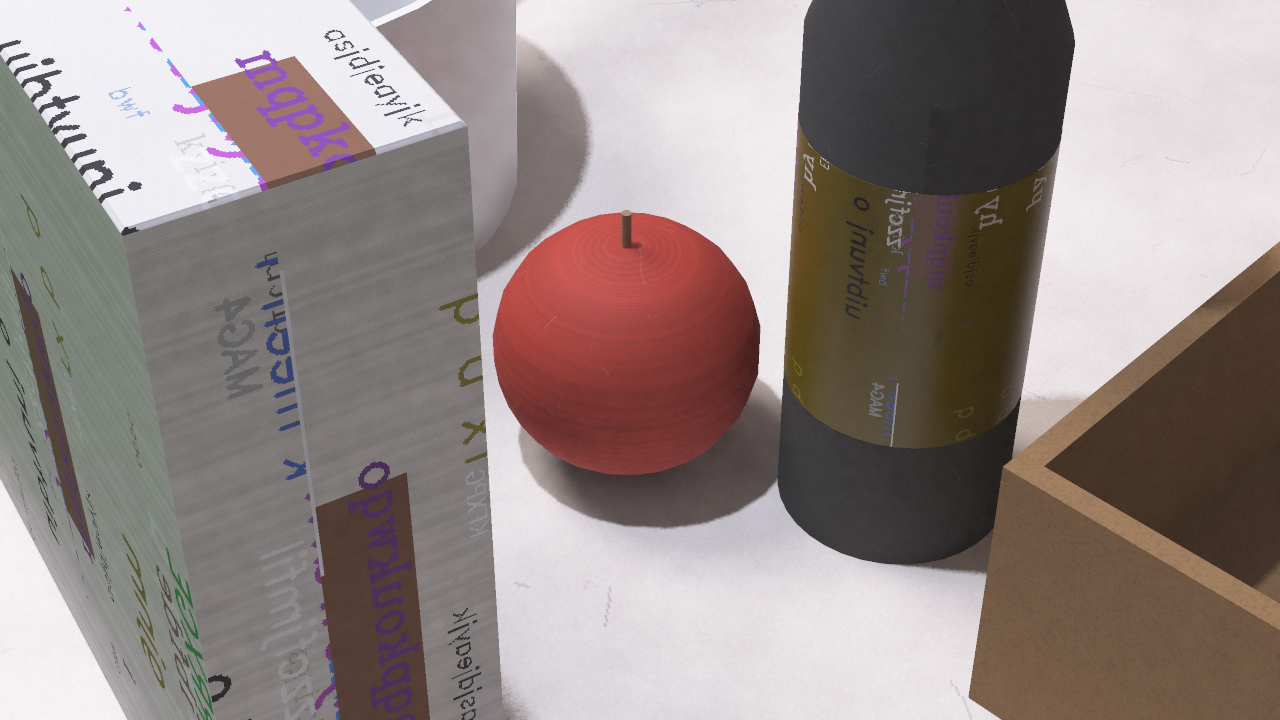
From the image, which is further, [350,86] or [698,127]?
[698,127]

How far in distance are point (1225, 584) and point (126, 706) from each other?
248mm

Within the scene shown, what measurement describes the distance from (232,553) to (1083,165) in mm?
381

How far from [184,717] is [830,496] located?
0.180m

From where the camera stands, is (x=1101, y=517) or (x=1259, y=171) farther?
(x=1259, y=171)

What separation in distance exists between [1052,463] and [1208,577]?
4.4 centimetres

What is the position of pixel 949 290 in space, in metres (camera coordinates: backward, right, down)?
(-0.490, 0.070, -0.016)

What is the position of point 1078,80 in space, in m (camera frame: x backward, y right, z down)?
(-0.717, 0.145, -0.093)

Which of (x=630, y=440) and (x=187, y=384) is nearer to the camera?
(x=187, y=384)

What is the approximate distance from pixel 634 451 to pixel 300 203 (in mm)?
213

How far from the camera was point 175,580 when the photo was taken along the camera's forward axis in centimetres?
38.6

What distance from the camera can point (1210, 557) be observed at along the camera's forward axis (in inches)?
21.43

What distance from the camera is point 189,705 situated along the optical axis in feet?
1.376

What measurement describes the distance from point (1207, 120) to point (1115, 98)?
0.030 metres

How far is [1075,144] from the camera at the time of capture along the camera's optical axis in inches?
27.11

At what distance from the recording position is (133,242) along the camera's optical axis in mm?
328

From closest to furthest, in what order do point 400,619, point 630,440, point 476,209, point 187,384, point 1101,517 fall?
1. point 187,384
2. point 400,619
3. point 1101,517
4. point 630,440
5. point 476,209

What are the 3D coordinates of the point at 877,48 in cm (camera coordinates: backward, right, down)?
(-45.8, 5.0, -6.6)

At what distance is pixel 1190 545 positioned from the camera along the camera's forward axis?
548mm

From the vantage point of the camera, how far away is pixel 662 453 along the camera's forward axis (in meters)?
0.544

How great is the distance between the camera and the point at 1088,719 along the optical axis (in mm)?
485

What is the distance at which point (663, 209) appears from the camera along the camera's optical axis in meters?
0.662

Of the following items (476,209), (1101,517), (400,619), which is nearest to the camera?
(400,619)
